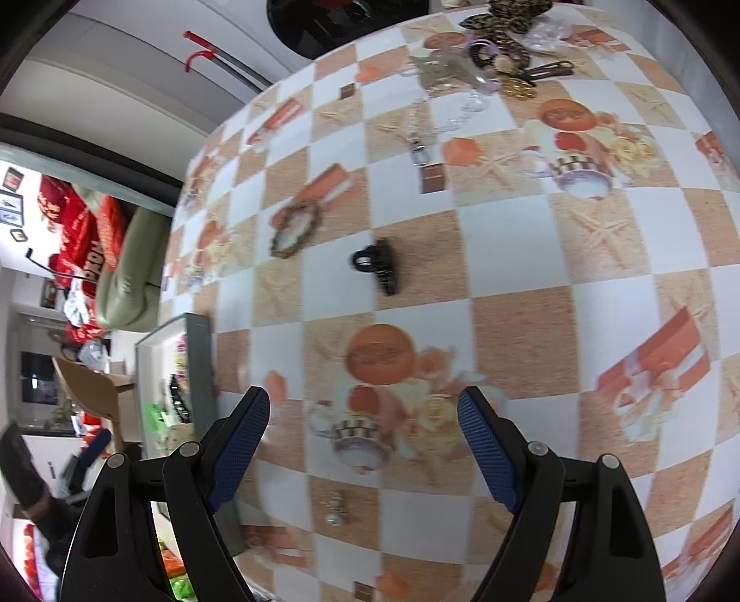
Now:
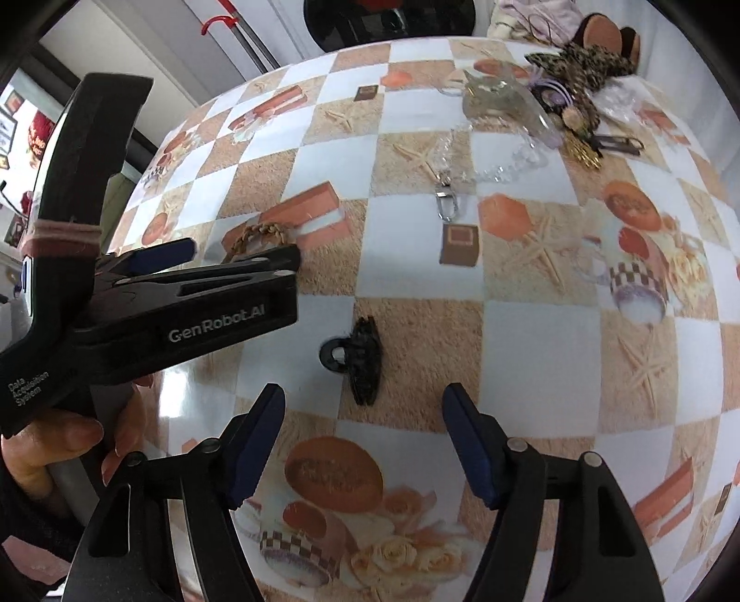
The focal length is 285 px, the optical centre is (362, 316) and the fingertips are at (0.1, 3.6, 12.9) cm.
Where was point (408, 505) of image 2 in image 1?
[436, 363]
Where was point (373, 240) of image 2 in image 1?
[375, 191]
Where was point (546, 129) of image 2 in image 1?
[480, 82]
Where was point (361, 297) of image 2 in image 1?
[375, 228]
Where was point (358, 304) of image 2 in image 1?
[374, 233]
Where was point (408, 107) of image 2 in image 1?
[380, 94]
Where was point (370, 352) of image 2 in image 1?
[388, 260]
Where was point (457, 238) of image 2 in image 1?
[430, 175]
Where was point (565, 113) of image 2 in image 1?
[496, 62]
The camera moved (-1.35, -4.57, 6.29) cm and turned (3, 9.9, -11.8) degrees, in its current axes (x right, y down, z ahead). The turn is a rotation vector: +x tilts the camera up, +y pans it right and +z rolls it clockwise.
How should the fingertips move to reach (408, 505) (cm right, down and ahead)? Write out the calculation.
In image 1: (436, 363)
Lens distortion: too large to triangulate
Depth by eye ≈ 11.3 cm
Right of the camera ≈ 2.2 cm
Down from the camera ≈ 9.0 cm
From the fingertips = (right, down, depth) - fingertips = (2.2, 9.0, 11.3) - (0.1, 3.6, 12.9) = (2.1, 5.4, -1.6) cm
Would the fingertips close on that exact spot? no
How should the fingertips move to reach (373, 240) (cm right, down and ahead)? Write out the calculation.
In image 1: (375, 191)
Lens distortion: too large to triangulate
Depth by eye ≈ 15.5 cm
Right of the camera = (x - centre x) × depth / focal length = (373 - 362) × 15.5 / 285 = 0.6 cm
Down from the camera = (y - centre y) × depth / focal length = (240 - 316) × 15.5 / 285 = -4.1 cm
From the fingertips = (right, down, depth) - fingertips = (0.6, -4.1, 15.5) - (0.1, 3.6, 12.9) = (0.5, -7.7, 2.6) cm
Would the fingertips close on that exact spot? no
